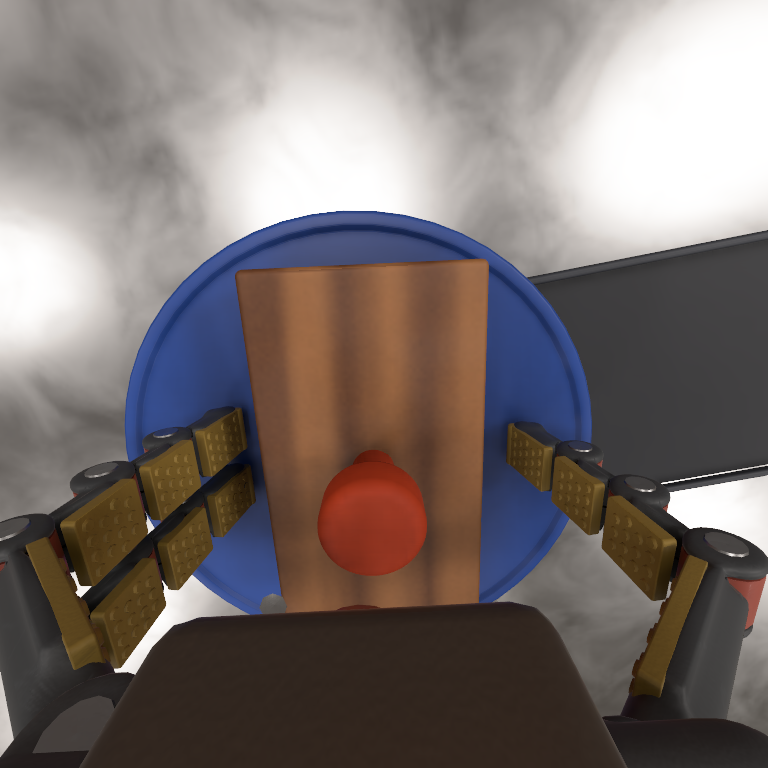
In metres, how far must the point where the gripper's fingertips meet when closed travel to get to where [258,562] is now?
0.084

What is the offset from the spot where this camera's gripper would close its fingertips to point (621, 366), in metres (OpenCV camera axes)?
(0.150, -0.038, 0.070)

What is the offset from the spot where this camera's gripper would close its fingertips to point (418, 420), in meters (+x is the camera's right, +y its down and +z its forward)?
(0.014, -0.016, -0.045)

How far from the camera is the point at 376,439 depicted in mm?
123

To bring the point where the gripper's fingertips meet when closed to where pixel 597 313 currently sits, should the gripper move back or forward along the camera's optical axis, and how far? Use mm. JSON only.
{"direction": "forward", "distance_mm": 61}

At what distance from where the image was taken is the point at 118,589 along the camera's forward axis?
0.328 feet

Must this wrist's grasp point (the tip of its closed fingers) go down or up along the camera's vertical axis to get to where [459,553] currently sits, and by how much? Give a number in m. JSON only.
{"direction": "down", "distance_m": 0.033}

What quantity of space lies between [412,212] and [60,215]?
0.670 ft

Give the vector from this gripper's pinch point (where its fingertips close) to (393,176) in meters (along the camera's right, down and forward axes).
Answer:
(0.008, -0.146, 0.052)

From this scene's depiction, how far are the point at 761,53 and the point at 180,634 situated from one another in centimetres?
34.3

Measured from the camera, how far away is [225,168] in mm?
216

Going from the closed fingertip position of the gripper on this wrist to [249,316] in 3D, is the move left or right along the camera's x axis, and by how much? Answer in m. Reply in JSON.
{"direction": "left", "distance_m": 0.037}

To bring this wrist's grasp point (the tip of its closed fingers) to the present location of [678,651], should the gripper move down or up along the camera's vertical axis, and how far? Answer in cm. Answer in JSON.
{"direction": "down", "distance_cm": 1.8}

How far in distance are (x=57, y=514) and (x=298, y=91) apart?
0.224 m

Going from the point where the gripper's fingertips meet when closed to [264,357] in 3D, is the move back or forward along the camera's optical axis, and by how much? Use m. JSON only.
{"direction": "back", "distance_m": 0.051}

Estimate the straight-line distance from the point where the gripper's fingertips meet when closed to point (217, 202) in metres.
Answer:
0.171

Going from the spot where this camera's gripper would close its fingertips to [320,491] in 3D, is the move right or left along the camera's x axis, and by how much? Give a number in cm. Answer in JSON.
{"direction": "left", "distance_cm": 1.9}

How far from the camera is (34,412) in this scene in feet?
0.830

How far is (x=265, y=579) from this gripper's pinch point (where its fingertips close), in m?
0.090

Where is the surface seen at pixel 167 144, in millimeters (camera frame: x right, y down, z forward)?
(-120, -133, 212)
